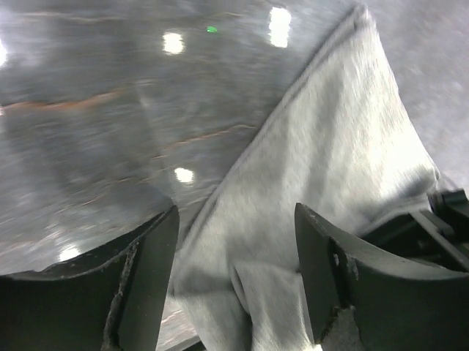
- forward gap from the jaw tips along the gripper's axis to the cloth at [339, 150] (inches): 2.1
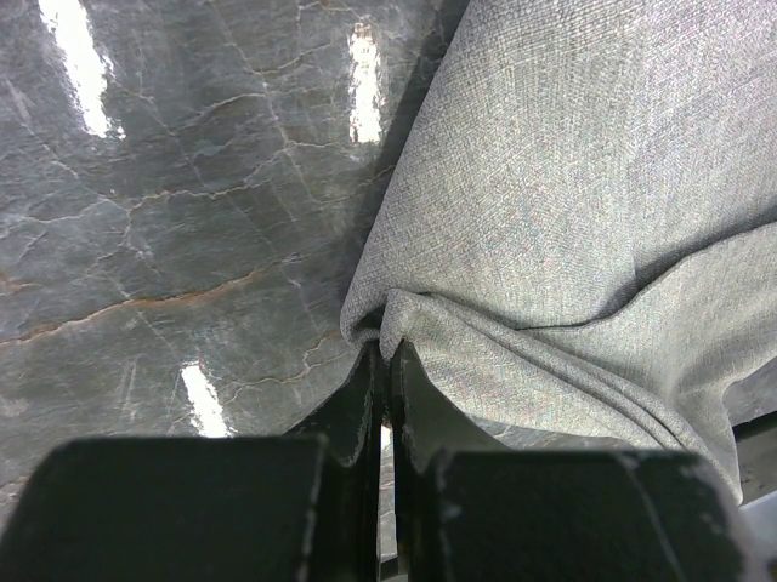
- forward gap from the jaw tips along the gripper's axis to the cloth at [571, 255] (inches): 1.5
